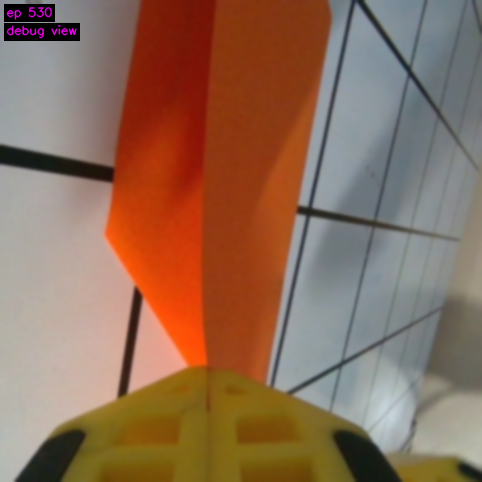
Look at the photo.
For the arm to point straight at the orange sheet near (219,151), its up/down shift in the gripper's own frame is 4.3 centimeters up.
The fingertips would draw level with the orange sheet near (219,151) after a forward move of 5.4 centimeters.
